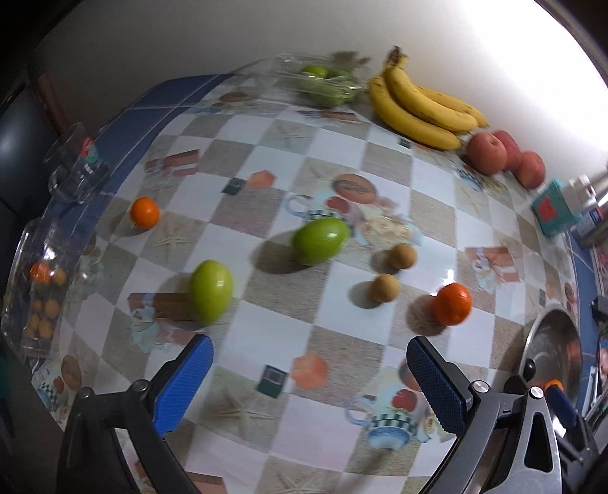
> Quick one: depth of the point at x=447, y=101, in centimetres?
25.4
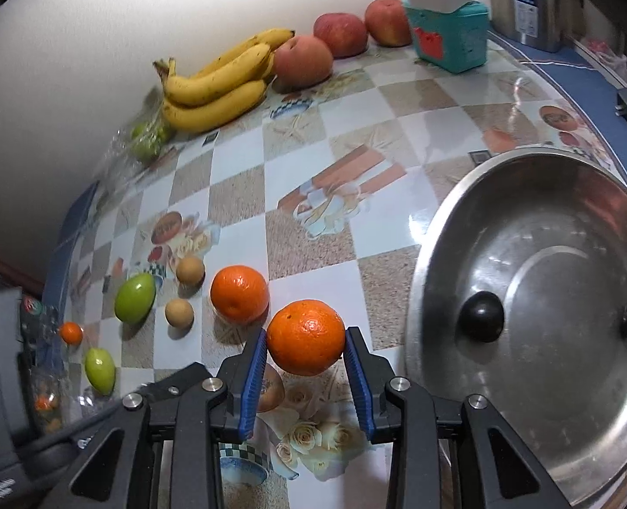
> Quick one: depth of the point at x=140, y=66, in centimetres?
31.1
